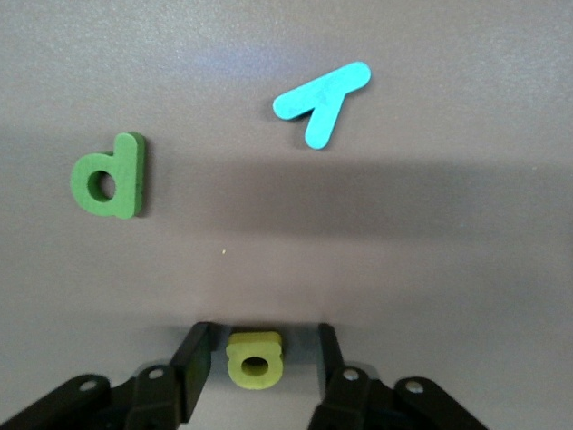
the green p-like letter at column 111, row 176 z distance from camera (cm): 13.6
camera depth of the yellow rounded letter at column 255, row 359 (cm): 15.8
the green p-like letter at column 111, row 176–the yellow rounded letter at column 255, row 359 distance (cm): 9.9
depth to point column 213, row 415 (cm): 16.7
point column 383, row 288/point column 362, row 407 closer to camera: point column 362, row 407
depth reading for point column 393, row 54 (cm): 12.5
